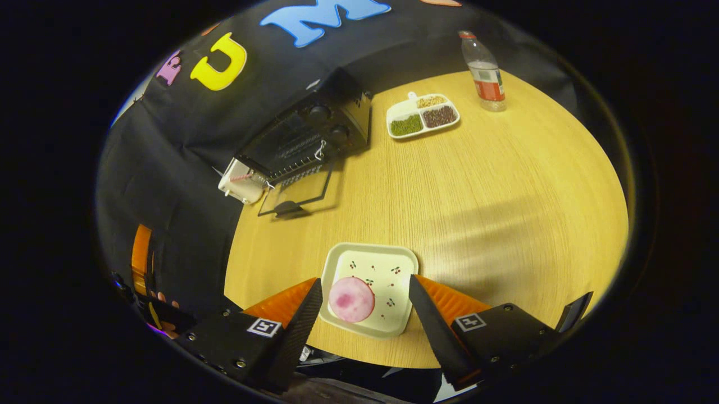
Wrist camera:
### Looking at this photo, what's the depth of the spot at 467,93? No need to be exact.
Approximately 29 cm.

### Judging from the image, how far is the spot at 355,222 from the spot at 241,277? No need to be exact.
Approximately 44 cm.

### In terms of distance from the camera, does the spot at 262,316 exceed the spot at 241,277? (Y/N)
N.

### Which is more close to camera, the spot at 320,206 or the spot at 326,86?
The spot at 326,86.

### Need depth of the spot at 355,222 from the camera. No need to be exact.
Approximately 30 cm.

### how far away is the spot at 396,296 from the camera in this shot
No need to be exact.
Approximately 19 cm.

